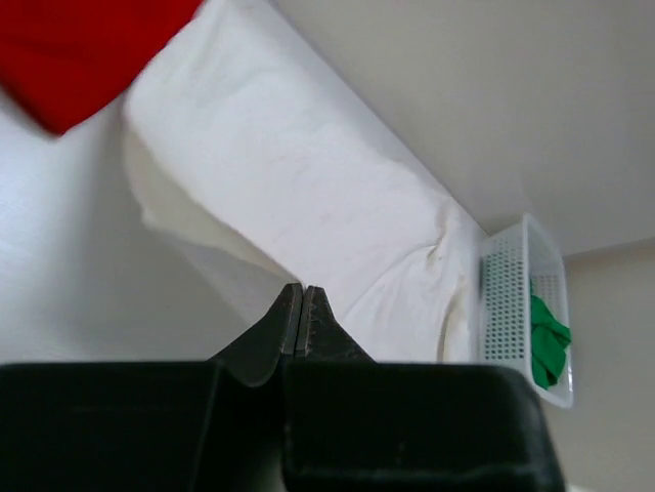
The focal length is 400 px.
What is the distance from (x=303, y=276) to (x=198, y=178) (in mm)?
160

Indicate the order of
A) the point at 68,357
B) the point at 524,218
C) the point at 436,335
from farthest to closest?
the point at 524,218 → the point at 436,335 → the point at 68,357

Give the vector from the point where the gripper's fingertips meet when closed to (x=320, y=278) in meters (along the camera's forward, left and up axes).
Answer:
(0.335, -0.007, -0.017)

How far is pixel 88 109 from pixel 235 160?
0.475 ft

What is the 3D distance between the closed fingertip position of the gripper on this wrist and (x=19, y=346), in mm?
237

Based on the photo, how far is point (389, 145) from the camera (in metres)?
0.65

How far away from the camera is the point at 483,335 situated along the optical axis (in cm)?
75.9

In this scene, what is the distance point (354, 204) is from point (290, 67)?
19.5 cm

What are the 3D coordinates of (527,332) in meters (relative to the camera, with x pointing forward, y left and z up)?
(0.686, -0.357, -0.142)

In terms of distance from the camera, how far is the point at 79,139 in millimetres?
317

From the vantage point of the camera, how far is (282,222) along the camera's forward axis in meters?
0.46

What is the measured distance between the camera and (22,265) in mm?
277

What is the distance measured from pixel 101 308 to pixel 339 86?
0.43 meters

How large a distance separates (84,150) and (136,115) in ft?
0.19

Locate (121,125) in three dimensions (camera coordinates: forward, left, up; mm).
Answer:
(342, 170, 106)

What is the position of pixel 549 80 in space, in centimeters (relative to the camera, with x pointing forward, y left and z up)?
(54.1, -31.2, 23.0)

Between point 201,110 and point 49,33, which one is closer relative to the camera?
point 49,33

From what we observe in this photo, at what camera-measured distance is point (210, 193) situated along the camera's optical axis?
395 mm

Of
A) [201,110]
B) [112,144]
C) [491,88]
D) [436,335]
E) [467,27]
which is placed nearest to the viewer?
[112,144]

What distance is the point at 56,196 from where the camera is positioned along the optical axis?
299 millimetres

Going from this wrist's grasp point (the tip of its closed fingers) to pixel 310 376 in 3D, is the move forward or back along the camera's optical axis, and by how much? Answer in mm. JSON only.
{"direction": "back", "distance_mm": 116}

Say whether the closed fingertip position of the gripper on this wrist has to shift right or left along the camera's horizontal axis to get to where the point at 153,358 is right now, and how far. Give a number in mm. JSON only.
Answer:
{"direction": "left", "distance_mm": 133}

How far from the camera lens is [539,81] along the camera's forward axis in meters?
0.55

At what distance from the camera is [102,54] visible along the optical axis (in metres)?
0.33

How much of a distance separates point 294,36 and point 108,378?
0.57 meters

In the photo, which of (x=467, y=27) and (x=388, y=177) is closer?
(x=467, y=27)
